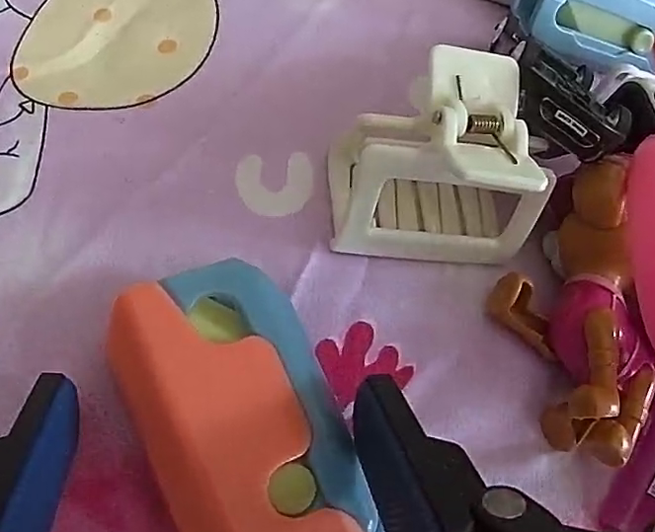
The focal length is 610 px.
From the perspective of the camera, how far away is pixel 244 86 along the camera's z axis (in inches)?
6.45

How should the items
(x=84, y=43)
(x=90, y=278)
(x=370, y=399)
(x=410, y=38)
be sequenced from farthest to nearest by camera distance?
(x=410, y=38) → (x=84, y=43) → (x=90, y=278) → (x=370, y=399)

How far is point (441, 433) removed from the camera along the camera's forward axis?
0.455 ft

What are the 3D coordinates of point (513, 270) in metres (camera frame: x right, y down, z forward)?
(0.051, 0.002, 0.160)

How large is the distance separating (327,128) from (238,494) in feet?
0.329

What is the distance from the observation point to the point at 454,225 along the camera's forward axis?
14.8 centimetres

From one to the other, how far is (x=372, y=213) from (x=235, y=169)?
1.54 inches

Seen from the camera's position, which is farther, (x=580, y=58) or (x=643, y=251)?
(x=580, y=58)

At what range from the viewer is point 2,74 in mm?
149

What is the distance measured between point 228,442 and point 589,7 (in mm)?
175

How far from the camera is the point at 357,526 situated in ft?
0.362

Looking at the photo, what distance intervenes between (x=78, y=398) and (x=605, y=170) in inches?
5.29

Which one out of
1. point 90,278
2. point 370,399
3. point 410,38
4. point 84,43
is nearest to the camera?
point 370,399

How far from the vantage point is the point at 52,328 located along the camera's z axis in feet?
0.413

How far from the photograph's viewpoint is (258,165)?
0.508 feet

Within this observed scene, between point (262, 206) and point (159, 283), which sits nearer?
point (159, 283)

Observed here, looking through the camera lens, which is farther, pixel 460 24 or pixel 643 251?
pixel 460 24

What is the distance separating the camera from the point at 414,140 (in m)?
0.129

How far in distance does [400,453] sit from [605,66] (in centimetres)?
16.5

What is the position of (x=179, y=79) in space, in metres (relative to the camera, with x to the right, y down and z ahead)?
(-0.041, -0.052, 0.160)

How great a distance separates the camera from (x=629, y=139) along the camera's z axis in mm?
165

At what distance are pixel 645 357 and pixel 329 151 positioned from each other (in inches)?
3.96

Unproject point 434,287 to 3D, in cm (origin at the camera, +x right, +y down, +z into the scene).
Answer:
(2.7, 0.6, 15.3)
